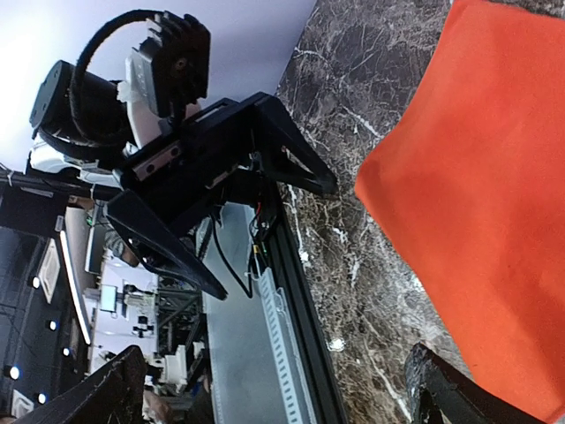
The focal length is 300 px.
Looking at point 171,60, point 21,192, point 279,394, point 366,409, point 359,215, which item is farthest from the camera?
point 21,192

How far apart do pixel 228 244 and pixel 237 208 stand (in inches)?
3.54

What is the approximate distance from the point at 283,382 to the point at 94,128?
1.213 feet

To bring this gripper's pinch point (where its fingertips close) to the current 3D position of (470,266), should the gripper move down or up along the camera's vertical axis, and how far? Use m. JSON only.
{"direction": "up", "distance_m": 0.021}

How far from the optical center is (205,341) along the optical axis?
788 millimetres

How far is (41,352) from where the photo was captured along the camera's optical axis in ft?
10.807

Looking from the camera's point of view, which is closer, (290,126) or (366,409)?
(290,126)

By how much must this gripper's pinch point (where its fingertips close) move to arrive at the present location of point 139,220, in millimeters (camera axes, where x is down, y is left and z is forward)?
(-48, 71, 56)

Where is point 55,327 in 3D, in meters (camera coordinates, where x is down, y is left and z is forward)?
(1.824, 3.498, 3.709)

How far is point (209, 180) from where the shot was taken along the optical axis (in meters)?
0.211

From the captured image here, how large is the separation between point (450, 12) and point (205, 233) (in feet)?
2.973

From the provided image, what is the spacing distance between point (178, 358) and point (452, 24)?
111.1cm

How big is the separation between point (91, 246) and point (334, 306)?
0.852 m

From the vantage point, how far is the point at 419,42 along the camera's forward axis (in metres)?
0.236

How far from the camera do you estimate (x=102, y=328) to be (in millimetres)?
2982

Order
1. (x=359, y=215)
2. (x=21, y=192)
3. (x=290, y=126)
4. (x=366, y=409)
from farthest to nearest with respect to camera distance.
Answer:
(x=21, y=192) → (x=359, y=215) → (x=366, y=409) → (x=290, y=126)

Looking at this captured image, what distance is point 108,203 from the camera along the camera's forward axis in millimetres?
149

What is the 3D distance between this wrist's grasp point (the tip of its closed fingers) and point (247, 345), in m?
0.454

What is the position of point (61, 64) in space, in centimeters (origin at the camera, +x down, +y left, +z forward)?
(-11.1, 15.9, 16.7)

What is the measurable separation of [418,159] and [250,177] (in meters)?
0.353

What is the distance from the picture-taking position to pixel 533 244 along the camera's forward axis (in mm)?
117

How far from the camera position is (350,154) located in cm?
32.6

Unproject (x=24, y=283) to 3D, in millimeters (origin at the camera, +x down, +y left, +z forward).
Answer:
(1034, 3684, 3312)

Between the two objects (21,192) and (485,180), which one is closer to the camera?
(485,180)

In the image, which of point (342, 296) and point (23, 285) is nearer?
point (342, 296)

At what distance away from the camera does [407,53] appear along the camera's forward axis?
251 mm

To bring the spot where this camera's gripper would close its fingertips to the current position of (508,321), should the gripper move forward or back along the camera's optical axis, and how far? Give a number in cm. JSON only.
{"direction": "forward", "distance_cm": 2.5}
